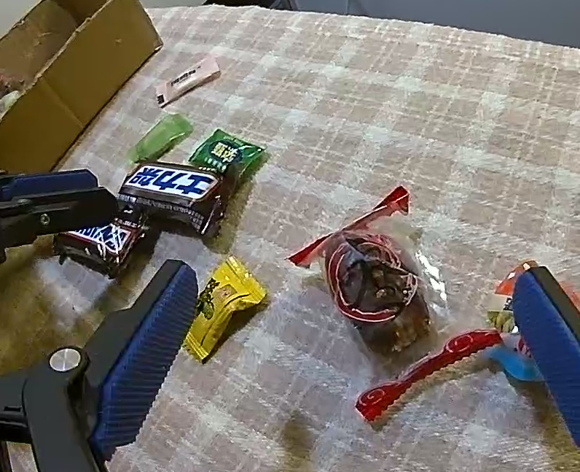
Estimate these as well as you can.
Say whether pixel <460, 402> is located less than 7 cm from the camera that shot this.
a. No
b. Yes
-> a
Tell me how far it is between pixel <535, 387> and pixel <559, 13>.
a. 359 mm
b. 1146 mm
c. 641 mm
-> c
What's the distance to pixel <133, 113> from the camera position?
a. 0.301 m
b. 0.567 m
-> a
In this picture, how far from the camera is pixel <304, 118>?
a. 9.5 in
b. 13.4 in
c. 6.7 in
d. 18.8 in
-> a
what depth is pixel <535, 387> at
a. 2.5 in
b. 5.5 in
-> b
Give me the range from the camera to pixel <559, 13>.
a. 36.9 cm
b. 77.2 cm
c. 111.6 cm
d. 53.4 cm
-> d
